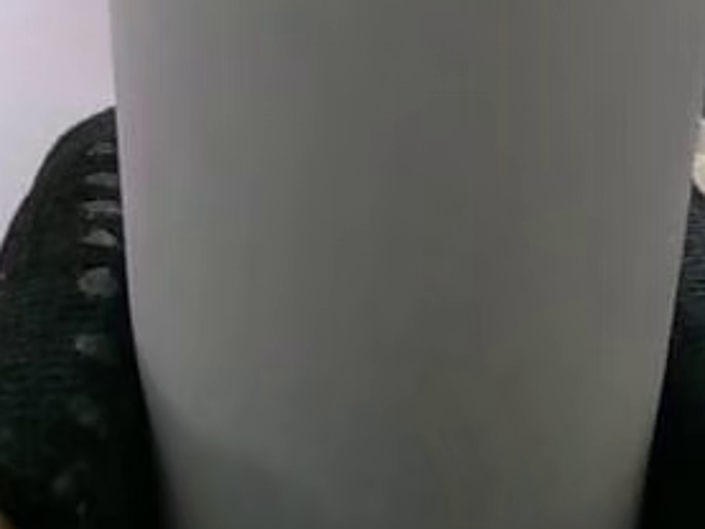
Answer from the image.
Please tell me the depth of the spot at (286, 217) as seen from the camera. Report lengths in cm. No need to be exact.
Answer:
5 cm
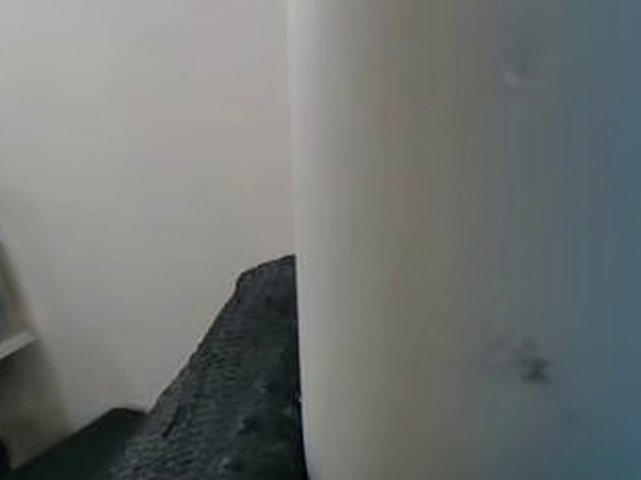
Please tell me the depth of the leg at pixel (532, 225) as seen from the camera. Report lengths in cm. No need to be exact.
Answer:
5 cm
